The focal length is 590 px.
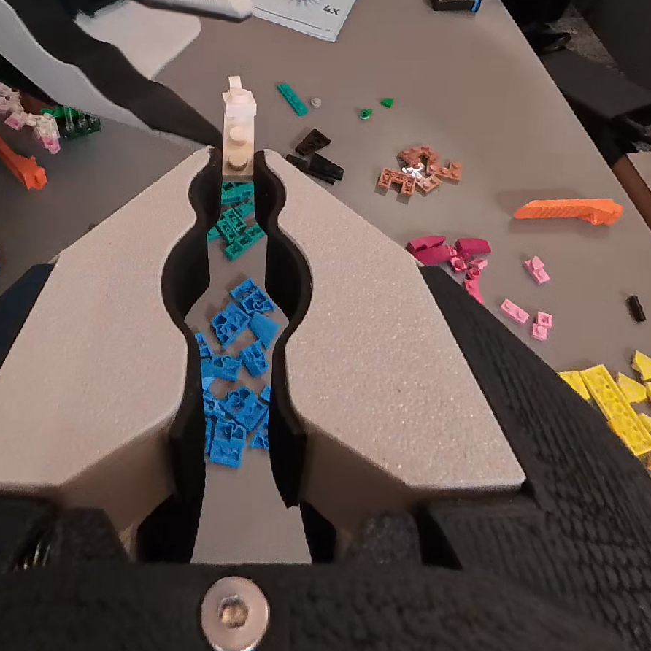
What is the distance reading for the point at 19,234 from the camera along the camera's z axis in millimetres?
332

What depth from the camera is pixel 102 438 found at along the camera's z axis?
0.070 metres

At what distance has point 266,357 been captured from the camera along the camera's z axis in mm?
339

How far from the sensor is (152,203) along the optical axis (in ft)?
0.345

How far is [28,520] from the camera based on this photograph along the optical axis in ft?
0.206

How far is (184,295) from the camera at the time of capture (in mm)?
100

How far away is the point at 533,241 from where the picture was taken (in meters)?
0.413

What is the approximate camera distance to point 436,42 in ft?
1.571

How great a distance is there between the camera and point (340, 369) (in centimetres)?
8.2
